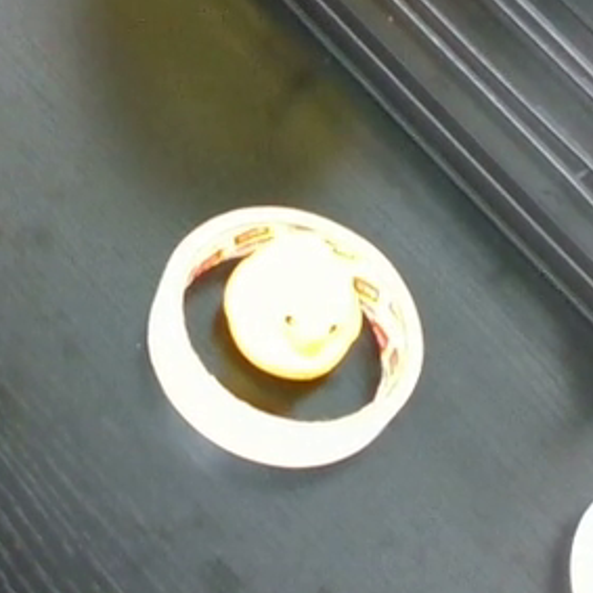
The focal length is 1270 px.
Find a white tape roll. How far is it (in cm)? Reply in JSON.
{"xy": [277, 441], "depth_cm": 42.0}
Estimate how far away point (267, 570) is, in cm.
40.9
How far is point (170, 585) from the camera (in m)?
0.397
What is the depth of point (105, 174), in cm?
46.5
